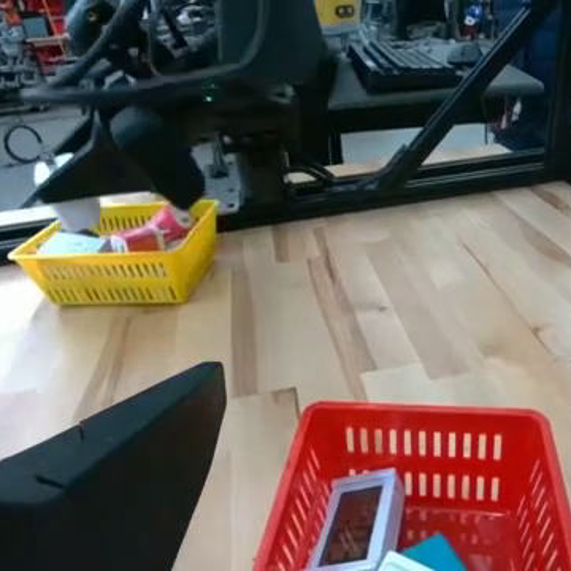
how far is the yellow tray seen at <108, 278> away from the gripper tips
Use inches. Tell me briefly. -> My estimate: 15.3 inches.
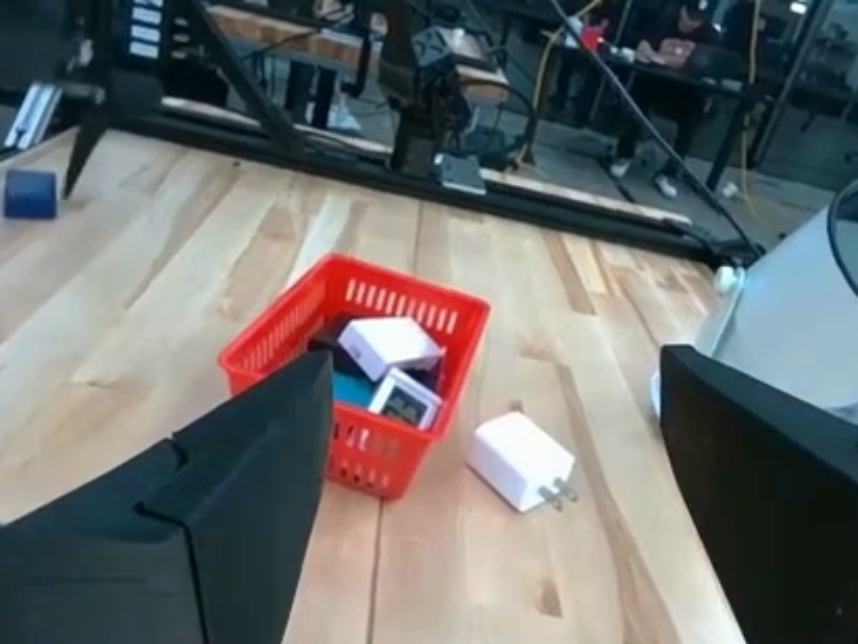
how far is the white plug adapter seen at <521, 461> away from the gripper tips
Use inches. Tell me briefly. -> My estimate: 10.2 inches.
